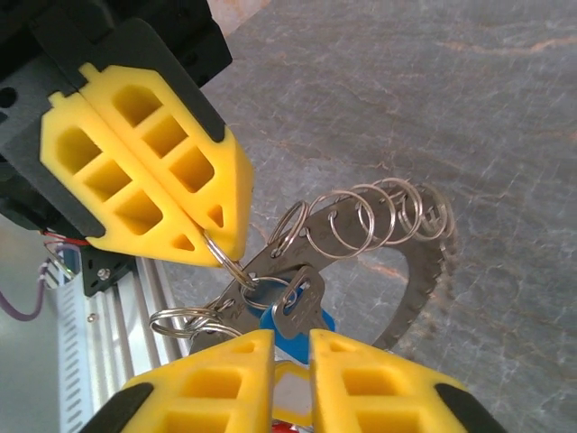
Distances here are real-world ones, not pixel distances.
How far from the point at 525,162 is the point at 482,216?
2.21 inches

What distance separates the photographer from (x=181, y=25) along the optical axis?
0.429ft

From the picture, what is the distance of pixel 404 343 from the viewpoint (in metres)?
0.243

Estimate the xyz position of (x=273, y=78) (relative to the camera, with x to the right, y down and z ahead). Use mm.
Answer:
(-26, -186, 485)

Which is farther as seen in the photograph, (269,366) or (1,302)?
(1,302)

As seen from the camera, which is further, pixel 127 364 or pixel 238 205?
pixel 127 364

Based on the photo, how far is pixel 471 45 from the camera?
0.360m

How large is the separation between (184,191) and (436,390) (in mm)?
78

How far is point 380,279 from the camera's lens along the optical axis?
0.899 ft

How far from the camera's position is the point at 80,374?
35.6cm

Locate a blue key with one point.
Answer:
(302, 324)

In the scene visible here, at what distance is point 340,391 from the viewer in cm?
6.2

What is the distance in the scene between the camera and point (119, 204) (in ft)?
0.321

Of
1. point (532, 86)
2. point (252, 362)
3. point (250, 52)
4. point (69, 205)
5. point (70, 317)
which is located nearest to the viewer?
point (252, 362)

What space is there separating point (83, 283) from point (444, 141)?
16.76 inches

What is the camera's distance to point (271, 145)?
1.355 ft

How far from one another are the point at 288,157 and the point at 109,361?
0.278 meters

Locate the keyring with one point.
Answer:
(422, 271)

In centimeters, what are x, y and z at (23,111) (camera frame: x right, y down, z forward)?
(-7.2, -2.7, 9.3)
